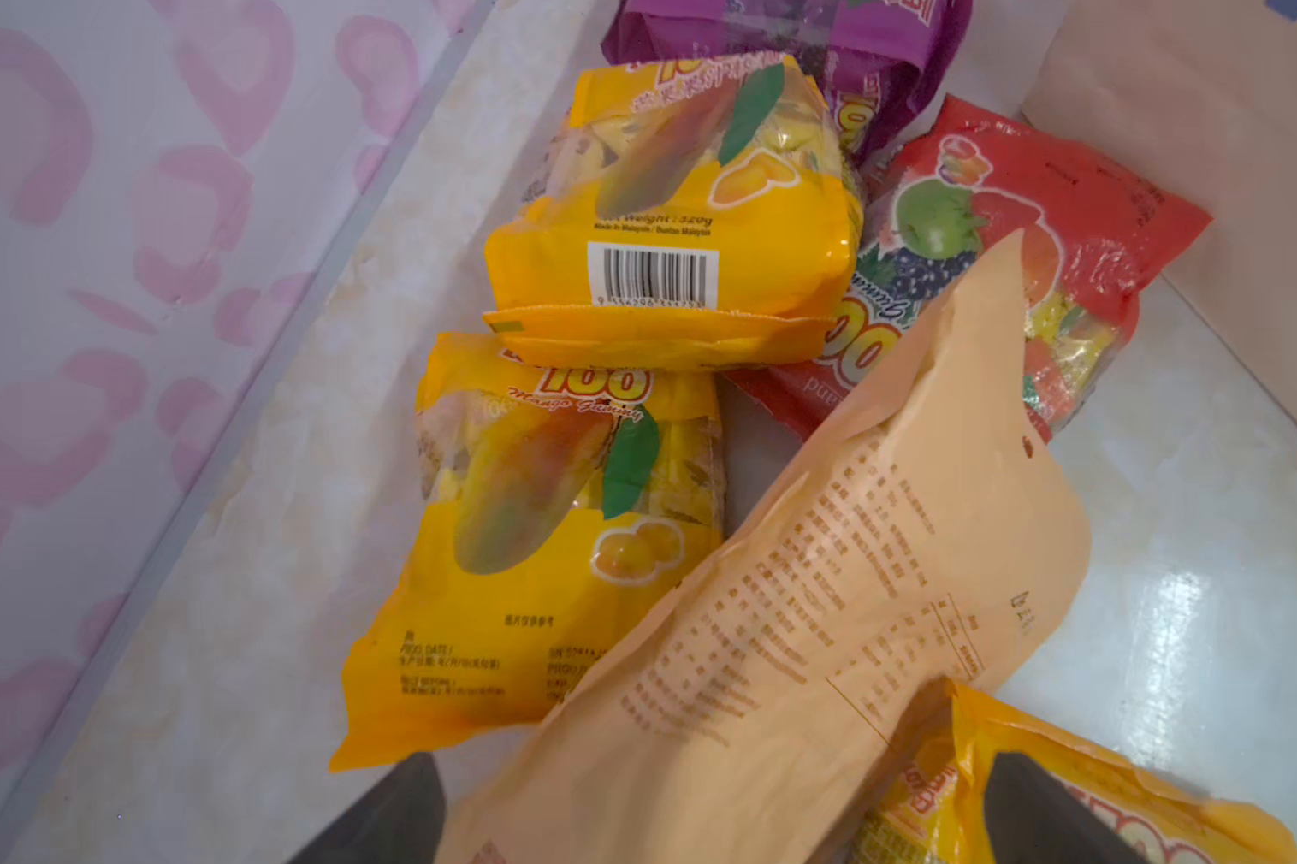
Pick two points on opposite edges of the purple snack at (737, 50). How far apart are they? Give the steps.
Real size ≈ 16.7 cm
Edges: (603, 50), (955, 50)
Apparent size = 955 − 603 = 352 px
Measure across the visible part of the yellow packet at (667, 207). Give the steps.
Real size ≈ 13.7 cm
Edges: (655, 64), (682, 369)
Apparent size = √((682 − 655)² + (369 − 64)²) = 306 px
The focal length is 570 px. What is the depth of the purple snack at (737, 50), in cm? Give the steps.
Depth = focal length × real size / apparent size = 570 × 16.7 / 352 = 27.0 cm
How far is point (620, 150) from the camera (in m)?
0.24
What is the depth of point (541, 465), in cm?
21.6
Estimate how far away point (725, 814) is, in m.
0.18
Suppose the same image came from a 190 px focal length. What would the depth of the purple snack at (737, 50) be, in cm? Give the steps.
Depth = focal length × real size / apparent size = 190 × 16.7 / 352 = 9.0 cm
